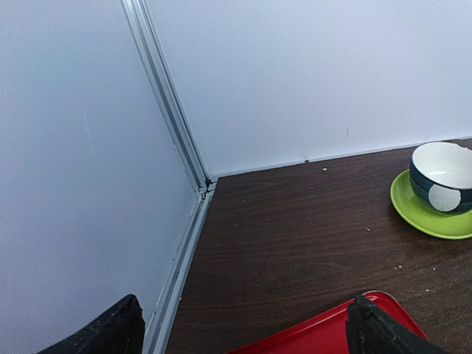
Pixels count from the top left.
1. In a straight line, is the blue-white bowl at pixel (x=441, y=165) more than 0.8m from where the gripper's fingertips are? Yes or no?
no
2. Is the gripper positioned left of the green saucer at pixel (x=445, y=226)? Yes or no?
yes
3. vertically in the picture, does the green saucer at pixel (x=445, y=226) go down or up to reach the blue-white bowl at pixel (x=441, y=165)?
up
